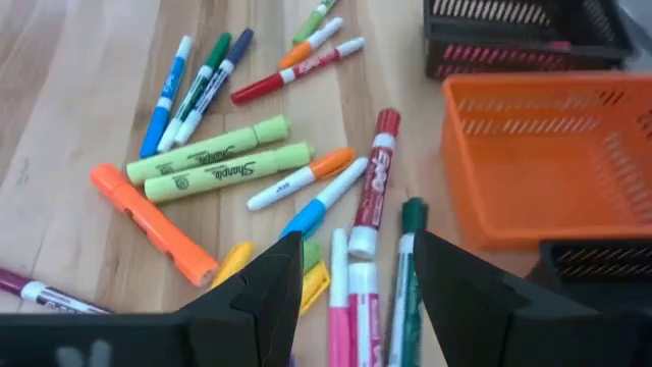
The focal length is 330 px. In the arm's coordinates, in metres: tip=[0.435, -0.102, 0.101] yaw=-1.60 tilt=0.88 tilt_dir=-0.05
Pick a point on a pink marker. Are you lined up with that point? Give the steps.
Pink marker: at (363, 283)
Spot straight below the gripper: (340, 299)
Gap right in the picture ~ 0.014 m
Gap up in the picture ~ 0.008 m
Picture right, in the arm's axes = (cos(yaw), sin(yaw)) = (cos(-1.60), sin(-1.60)) = (-0.029, -1.000)
Picture up, in the arm's axes = (-sin(yaw), cos(yaw)) = (1.000, -0.029)
Move = gap right * picture right + gap up * picture up = 0.014 * (-0.029, -1.000) + 0.008 * (1.000, -0.029) = (0.008, -0.014) m
Goal = tip + move = (0.435, -0.102) + (0.008, -0.014) = (0.443, -0.116) m
Length of the move = sqrt(0.008**2 + (-0.014)**2) = 0.016 m
Lined up (within 0.02 m)? 0.016 < 0.02, so yes
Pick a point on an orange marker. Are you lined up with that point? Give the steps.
Orange marker: at (196, 263)
Spot straight below the gripper: (340, 299)
Gap right in the picture ~ -0.088 m
Gap up in the picture ~ 0.020 m
Picture right, in the arm's axes = (cos(yaw), sin(yaw)) = (cos(-1.60), sin(-1.60)) = (-0.029, -1.000)
Picture up, in the arm's axes = (-sin(yaw), cos(yaw)) = (1.000, -0.029)
Move = gap right * picture right + gap up * picture up = -0.088 * (-0.029, -1.000) + 0.020 * (1.000, -0.029) = (0.023, 0.087) m
Goal = tip + move = (0.435, -0.102) + (0.023, 0.087) = (0.458, -0.015) m
Length of the move = sqrt(0.023**2 + 0.087**2) = 0.090 m
Lined up (within 0.02 m)? 0.090 >= 0.02, so no
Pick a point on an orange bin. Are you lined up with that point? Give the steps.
Orange bin: at (546, 143)
Spot straight below the gripper: (340, 299)
Gap right in the picture ~ 0.167 m
Gap up in the picture ~ 0.120 m
Picture right, in the arm's axes = (cos(yaw), sin(yaw)) = (cos(-1.60), sin(-1.60)) = (-0.029, -1.000)
Picture up, in the arm's axes = (-sin(yaw), cos(yaw)) = (1.000, -0.029)
Move = gap right * picture right + gap up * picture up = 0.167 * (-0.029, -1.000) + 0.120 * (1.000, -0.029) = (0.115, -0.170) m
Goal = tip + move = (0.435, -0.102) + (0.115, -0.170) = (0.550, -0.272) m
Length of the move = sqrt(0.115**2 + (-0.170)**2) = 0.205 m
Lined up (within 0.02 m)? 0.205 >= 0.02, so no
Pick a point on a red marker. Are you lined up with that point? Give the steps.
Red marker: at (272, 83)
Spot straight below the gripper: (340, 299)
Gap right in the picture ~ -0.054 m
Gap up in the picture ~ 0.176 m
Picture right, in the arm's axes = (cos(yaw), sin(yaw)) = (cos(-1.60), sin(-1.60)) = (-0.029, -1.000)
Picture up, in the arm's axes = (-sin(yaw), cos(yaw)) = (1.000, -0.029)
Move = gap right * picture right + gap up * picture up = -0.054 * (-0.029, -1.000) + 0.176 * (1.000, -0.029) = (0.178, 0.049) m
Goal = tip + move = (0.435, -0.102) + (0.178, 0.049) = (0.613, -0.053) m
Length of the move = sqrt(0.178**2 + 0.049**2) = 0.185 m
Lined up (within 0.02 m)? 0.185 >= 0.02, so no
